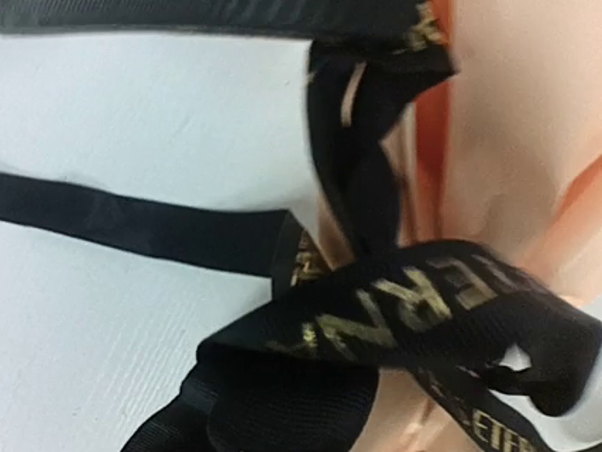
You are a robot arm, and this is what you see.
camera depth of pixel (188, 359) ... 192 mm
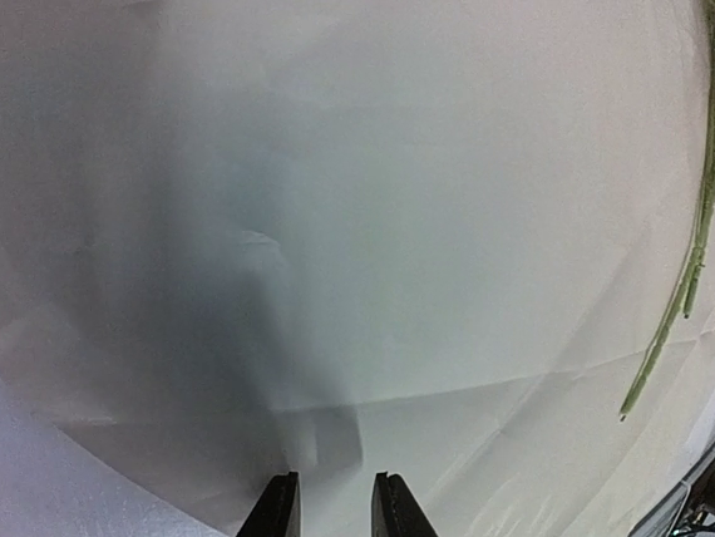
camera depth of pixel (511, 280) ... 119 mm
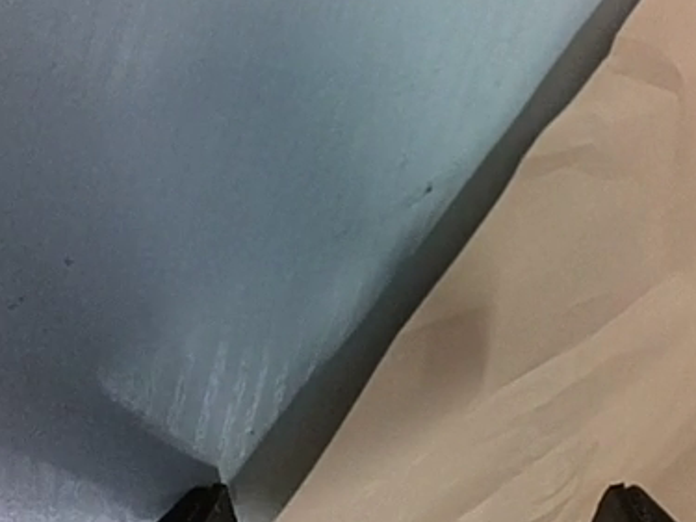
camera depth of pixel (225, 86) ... 72 mm
